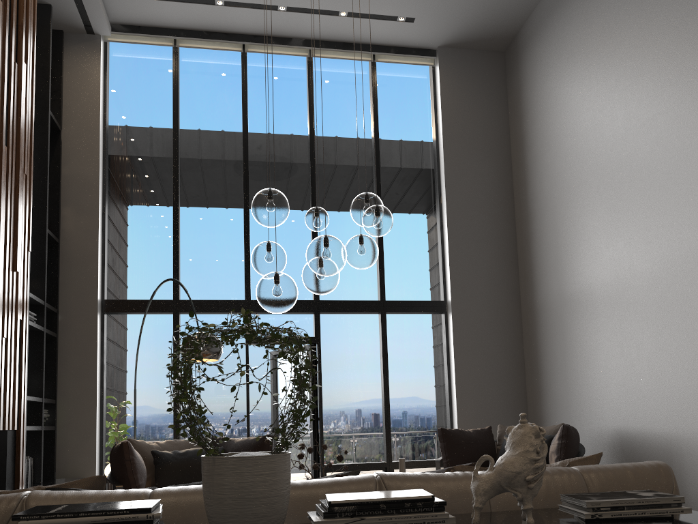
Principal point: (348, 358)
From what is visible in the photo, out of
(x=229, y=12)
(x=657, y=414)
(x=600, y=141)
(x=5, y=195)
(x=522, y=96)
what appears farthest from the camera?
(x=522, y=96)

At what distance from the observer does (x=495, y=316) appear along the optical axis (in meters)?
7.74

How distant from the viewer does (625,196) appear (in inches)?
223

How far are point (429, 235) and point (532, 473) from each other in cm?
679

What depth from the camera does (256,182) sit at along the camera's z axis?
25.1 ft

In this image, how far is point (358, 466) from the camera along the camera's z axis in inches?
290

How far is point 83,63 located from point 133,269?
8.31 ft

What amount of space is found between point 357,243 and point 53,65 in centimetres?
542

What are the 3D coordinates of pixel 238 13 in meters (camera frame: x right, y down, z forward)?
(-1.34, -4.20, 7.24)

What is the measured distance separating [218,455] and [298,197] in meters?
6.73

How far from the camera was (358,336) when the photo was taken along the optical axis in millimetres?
7669

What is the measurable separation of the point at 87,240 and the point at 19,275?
1938 millimetres

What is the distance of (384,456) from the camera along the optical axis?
24.7ft

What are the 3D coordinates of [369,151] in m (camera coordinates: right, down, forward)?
(0.28, -2.77, 7.97)

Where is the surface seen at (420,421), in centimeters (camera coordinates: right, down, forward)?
(92, 81, 768)

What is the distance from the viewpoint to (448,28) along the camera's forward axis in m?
7.67

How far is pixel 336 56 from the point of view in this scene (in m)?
7.88

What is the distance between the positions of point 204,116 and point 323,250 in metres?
5.23

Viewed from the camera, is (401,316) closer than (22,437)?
No

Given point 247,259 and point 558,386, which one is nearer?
point 558,386

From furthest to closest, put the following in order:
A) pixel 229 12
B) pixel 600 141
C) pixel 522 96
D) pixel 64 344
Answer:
pixel 522 96 → pixel 229 12 → pixel 64 344 → pixel 600 141

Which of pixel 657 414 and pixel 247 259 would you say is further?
pixel 247 259

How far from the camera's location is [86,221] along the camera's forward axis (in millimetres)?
6974
